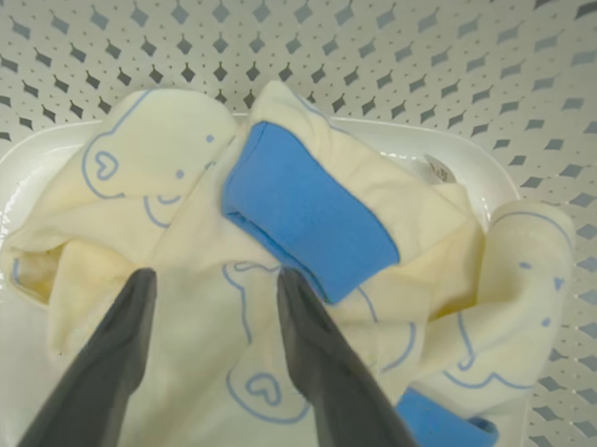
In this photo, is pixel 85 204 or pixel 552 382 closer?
pixel 85 204

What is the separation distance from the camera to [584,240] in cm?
15.0

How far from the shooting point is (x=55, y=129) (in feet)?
0.474

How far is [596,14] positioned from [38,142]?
0.592 ft

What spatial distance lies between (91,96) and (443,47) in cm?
12.6

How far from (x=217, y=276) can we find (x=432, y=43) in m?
0.100

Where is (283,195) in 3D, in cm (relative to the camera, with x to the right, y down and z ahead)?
(-0.5, -0.8, 12.4)

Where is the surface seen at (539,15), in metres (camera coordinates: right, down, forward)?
(0.064, -0.056, 0.118)

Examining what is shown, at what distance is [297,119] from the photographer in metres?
0.133

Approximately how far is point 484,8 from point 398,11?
0.022 meters

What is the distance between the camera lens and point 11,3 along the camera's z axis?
4.09 inches

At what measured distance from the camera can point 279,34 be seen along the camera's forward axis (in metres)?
0.133

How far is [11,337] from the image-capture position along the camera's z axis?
5.36 inches

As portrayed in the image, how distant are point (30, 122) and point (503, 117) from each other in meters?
0.177

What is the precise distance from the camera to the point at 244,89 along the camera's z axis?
15.9 cm

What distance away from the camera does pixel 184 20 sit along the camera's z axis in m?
0.124

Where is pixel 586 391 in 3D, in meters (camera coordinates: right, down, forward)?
(0.094, 0.055, 0.149)

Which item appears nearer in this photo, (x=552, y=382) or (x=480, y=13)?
(x=480, y=13)

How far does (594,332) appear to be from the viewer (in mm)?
146

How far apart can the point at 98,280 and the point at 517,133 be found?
0.152 m

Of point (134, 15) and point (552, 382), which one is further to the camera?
point (552, 382)
